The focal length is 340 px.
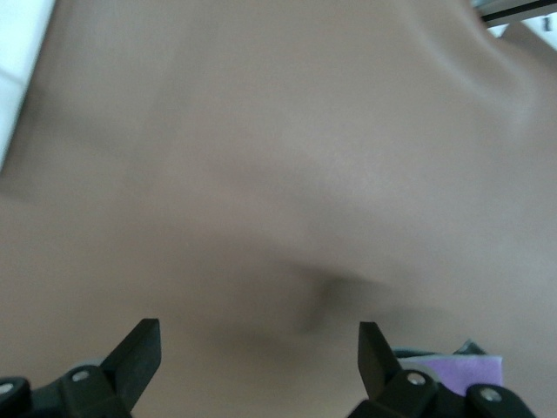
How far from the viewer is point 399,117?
44.9 cm

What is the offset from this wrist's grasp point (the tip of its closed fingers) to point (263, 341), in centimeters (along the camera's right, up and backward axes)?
(-1.7, -13.3, -34.6)

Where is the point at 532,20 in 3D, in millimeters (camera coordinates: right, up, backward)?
(331, 254, -443)

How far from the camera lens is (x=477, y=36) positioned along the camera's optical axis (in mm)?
435

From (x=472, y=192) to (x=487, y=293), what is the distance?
0.200 metres

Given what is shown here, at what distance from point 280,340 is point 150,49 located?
427mm

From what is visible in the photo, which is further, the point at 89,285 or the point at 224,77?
the point at 89,285

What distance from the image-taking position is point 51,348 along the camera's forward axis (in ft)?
1.432

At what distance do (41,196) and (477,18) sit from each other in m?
0.573

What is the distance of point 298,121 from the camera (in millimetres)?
420

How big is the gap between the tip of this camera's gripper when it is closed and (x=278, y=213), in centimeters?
29.4

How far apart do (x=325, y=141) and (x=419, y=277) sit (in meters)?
0.279

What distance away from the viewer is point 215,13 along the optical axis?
0.363 metres

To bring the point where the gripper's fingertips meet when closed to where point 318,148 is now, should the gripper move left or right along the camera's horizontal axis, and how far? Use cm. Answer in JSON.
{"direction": "right", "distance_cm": 5.8}

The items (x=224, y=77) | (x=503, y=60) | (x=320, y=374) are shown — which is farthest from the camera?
(x=320, y=374)

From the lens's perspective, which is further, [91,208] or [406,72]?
[406,72]

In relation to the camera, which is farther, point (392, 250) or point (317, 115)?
point (392, 250)

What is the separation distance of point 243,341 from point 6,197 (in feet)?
1.149

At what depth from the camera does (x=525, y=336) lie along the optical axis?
2.139 feet

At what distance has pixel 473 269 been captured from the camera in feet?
1.852

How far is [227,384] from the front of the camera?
0.520 metres

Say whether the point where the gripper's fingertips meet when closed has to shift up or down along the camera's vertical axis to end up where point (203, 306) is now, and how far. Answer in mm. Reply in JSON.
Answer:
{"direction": "down", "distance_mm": 67}

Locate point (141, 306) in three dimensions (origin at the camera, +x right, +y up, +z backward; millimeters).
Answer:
(-186, -124, -447)

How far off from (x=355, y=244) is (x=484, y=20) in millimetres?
337

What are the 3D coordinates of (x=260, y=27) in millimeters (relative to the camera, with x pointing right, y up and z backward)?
(-23, 209, -378)

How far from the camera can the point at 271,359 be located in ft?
1.722

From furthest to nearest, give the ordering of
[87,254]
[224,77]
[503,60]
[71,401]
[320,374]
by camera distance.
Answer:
[320,374] → [503,60] → [87,254] → [224,77] → [71,401]
